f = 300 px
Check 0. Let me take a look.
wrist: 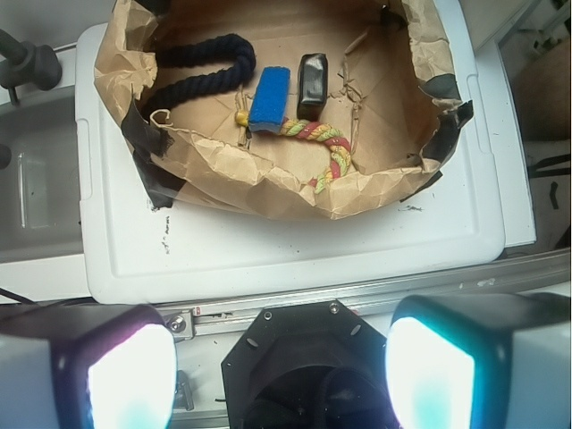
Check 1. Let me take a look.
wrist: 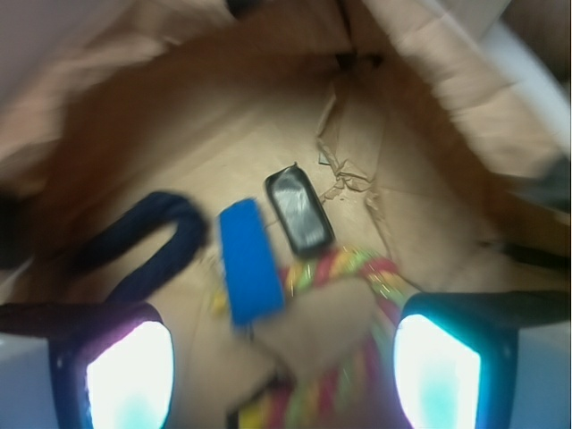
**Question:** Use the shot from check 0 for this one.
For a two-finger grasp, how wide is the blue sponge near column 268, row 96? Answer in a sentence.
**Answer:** The breadth of the blue sponge near column 268, row 96 is about 1.1 inches.

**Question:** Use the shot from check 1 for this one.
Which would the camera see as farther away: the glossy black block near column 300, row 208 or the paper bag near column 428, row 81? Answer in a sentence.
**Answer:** For the glossy black block near column 300, row 208 versus the paper bag near column 428, row 81, the deeper object is the glossy black block.

